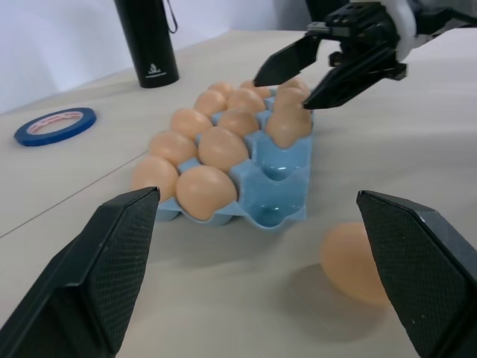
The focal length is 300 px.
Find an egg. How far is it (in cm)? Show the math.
Position in the image: (206, 189)
Edge pixels: (182, 206), (226, 174)
Apparent size = √((226 - 182)² + (206 - 174)²) = 54 px
Actual size ≈ 3.8 cm
Distance = focal length × actual size / apparent size = 300 × 3.8 / 54 = 21.1 cm
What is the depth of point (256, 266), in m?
0.188
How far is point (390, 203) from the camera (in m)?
0.084
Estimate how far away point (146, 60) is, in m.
0.509
